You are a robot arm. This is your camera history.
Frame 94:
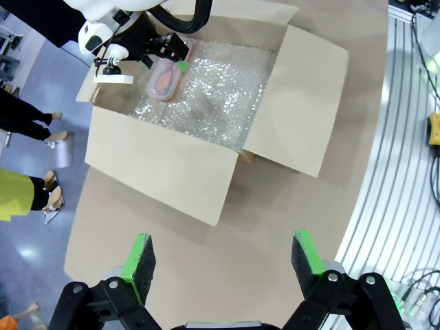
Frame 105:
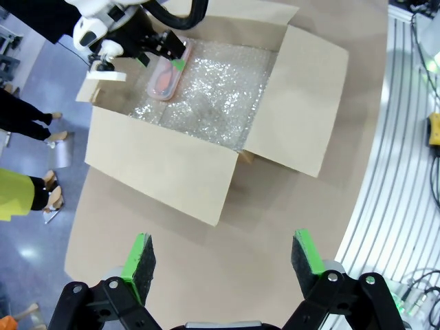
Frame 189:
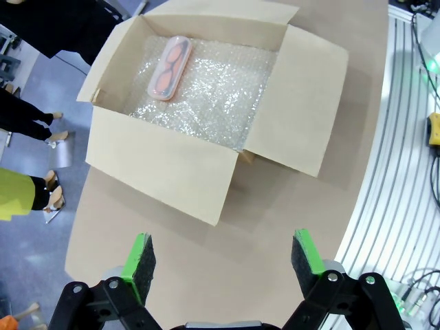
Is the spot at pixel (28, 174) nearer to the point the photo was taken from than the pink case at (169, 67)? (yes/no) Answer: No
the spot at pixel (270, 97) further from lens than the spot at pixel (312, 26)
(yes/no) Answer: No
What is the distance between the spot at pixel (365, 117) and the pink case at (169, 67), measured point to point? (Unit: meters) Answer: 0.427
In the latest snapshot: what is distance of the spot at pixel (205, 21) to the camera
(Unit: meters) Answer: 0.465
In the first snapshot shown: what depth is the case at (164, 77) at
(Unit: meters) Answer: 0.523
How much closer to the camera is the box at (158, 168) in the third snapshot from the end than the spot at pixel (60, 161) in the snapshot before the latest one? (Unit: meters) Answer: 1.427
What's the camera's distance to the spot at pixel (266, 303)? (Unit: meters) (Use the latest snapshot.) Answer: 0.418
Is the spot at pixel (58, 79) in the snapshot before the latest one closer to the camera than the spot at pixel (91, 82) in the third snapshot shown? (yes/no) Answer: No
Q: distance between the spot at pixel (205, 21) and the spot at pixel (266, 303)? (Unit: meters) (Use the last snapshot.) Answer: 0.581
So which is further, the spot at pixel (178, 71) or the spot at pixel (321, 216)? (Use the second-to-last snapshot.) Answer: spot at pixel (178, 71)
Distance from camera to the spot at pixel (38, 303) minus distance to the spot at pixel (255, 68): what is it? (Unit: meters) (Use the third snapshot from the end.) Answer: 1.230
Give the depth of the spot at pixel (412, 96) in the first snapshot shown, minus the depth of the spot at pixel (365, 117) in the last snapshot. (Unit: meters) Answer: 0.095
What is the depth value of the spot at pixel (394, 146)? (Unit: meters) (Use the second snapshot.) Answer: 0.511
